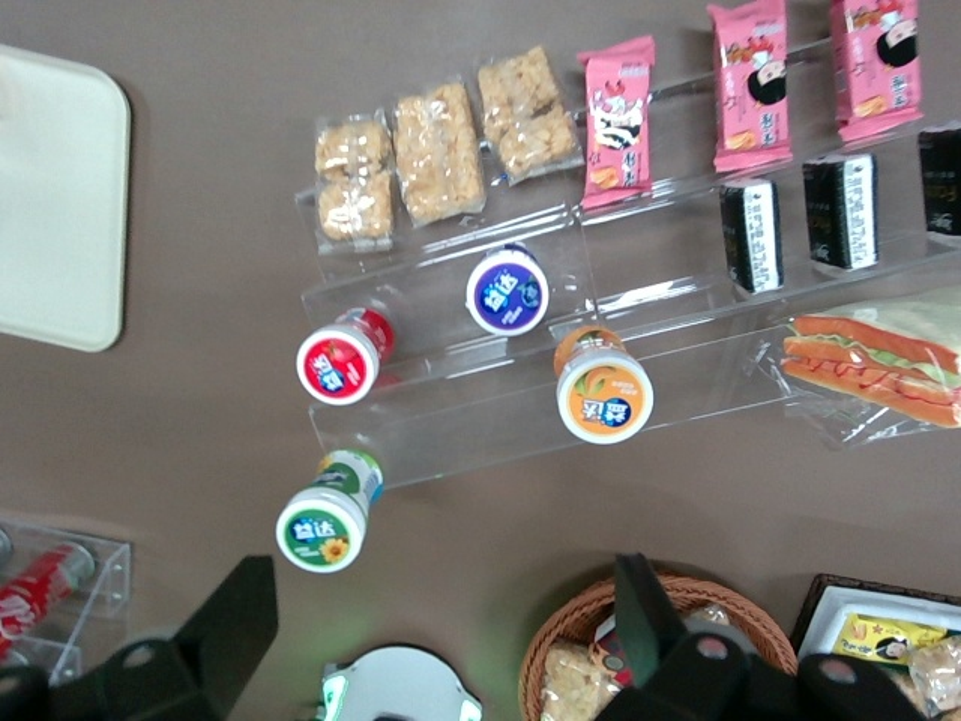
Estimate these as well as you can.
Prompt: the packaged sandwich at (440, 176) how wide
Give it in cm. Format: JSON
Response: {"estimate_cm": 7.2}

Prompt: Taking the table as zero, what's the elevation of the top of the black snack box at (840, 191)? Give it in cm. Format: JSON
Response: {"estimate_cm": 13.8}

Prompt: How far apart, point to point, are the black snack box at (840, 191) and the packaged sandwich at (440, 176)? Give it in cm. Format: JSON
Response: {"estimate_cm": 29.4}

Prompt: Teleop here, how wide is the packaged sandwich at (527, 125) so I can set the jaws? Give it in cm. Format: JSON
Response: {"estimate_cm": 6.4}

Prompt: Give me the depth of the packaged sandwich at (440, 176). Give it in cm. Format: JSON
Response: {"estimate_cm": 48.0}

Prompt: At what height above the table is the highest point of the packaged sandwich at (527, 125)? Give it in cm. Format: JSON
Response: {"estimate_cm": 5.7}

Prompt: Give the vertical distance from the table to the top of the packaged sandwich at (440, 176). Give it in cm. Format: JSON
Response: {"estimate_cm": 5.9}

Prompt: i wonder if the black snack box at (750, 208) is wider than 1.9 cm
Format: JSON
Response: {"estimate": true}

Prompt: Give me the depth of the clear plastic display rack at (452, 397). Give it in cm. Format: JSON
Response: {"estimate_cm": 58.5}

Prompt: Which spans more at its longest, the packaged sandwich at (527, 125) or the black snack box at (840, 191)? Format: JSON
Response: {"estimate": "packaged sandwich"}

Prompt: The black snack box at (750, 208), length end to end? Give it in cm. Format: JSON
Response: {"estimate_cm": 7.8}

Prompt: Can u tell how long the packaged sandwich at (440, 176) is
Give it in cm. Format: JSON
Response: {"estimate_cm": 10.6}

